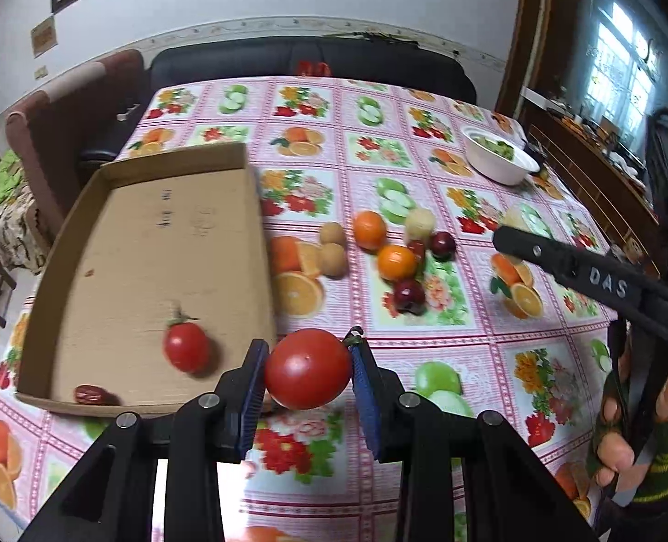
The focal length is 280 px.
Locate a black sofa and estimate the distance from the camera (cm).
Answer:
(304, 64), 109.4 cm

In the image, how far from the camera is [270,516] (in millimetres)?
119

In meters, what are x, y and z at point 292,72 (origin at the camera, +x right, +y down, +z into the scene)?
(-0.184, -0.990, 1.154)

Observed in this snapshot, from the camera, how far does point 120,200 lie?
27.2 cm

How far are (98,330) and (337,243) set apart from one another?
228mm

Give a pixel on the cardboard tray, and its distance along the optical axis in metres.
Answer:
(148, 267), 0.219 metres

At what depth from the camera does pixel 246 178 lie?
31.7cm

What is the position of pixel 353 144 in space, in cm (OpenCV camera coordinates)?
(3.2, -19.4, 40.7)

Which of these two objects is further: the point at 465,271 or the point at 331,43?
the point at 331,43

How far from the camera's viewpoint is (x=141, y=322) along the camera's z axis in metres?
0.19

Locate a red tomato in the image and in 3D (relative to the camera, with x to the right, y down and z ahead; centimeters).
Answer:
(308,369), at (-0.9, 3.5, 9.7)

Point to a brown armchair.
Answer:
(60,124)

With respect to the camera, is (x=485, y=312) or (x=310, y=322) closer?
(x=310, y=322)

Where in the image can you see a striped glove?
[666, 463]

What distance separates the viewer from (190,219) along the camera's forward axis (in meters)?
0.26

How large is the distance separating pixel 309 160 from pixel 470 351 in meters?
0.30

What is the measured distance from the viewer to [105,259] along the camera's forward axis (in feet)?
0.71

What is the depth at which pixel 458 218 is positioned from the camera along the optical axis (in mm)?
328

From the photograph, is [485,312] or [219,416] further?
[485,312]

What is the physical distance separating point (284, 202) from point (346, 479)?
0.887ft

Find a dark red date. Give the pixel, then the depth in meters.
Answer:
(91, 394), 0.127 meters

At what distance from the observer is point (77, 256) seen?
8.19 inches

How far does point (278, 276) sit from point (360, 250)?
0.08 metres
